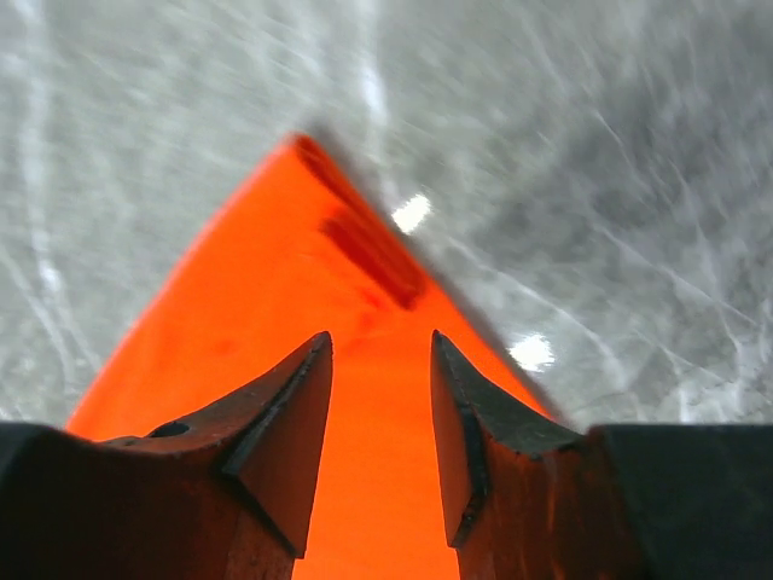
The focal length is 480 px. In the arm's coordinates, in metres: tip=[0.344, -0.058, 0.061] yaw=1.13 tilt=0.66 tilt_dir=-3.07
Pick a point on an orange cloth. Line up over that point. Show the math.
Orange cloth: at (296, 260)
Going straight down, the gripper lands at: (426, 299)
Error right in the picture ≈ -0.058 m
Error up in the picture ≈ 0.013 m
Picture right, in the arm's axes = (cos(yaw), sin(yaw)) = (cos(1.13), sin(1.13)) = (0.427, 0.904)
Picture up, in the arm's axes = (-sin(yaw), cos(yaw)) = (-0.904, 0.427)
Move = error right × picture right + error up × picture up = -0.058 × (0.427, 0.904) + 0.013 × (-0.904, 0.427) = (-0.037, -0.047) m
New position = tip + move = (0.344, -0.058) + (-0.037, -0.047) = (0.307, -0.105) m
Distance to move = √((-0.037)² + (-0.047)²) = 0.060 m
Lined up before the move (within 0.02 m)? 0.060 ≥ 0.02, so no
